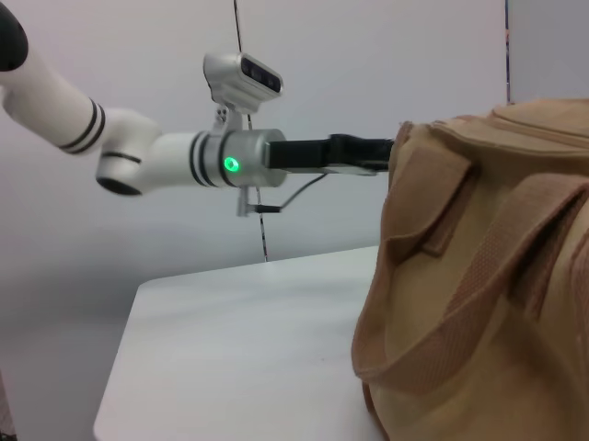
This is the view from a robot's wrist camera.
**Is the gap between the camera and point (305,331) smaller than 120 cm?
A. Yes
B. No**
A.

**Is the gap between the camera and point (260,381) smaller than 100 cm?
A. No
B. Yes**
B.

**Is the gap between the camera and point (44,54) smaller than 110 cm?
A. Yes
B. No**
A.

**Is the gap between the camera and point (87,159) smaller than 170 cm?
A. Yes
B. No**
A.

